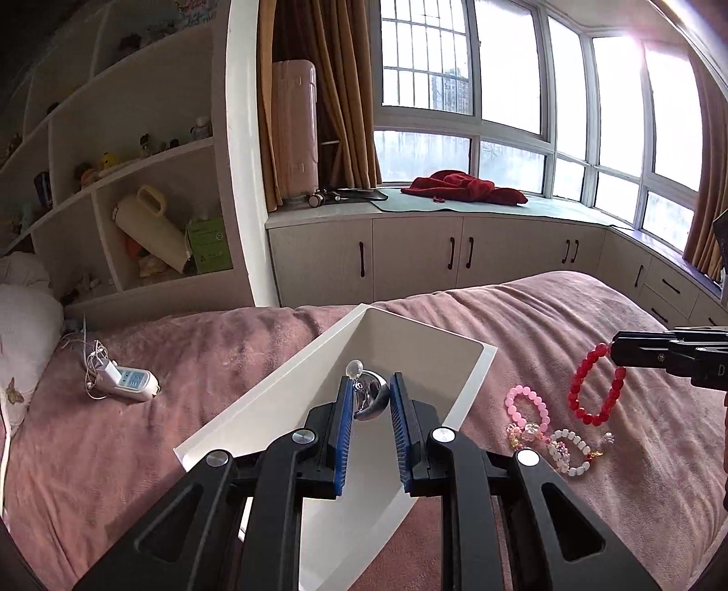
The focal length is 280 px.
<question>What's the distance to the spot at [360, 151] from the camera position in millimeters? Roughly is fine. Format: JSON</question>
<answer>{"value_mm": 1101}</answer>
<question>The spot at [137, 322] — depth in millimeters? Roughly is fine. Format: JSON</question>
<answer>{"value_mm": 554}</answer>
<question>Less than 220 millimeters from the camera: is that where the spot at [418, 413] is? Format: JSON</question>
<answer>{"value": true}</answer>
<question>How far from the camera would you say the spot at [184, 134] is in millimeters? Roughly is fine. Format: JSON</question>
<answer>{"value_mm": 470}</answer>
